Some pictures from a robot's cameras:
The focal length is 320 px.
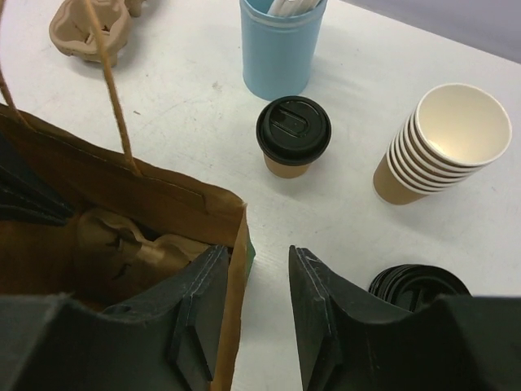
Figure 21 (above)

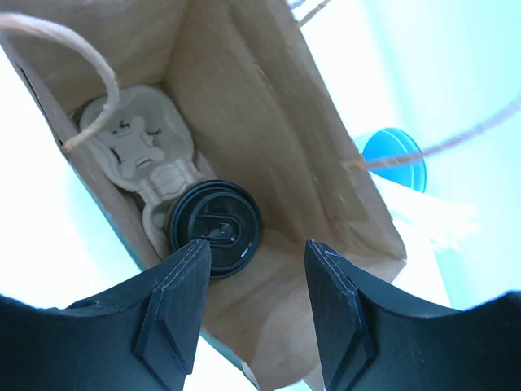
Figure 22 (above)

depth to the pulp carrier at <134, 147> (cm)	37.7
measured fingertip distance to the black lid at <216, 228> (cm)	13.8
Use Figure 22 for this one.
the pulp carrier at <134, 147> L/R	left
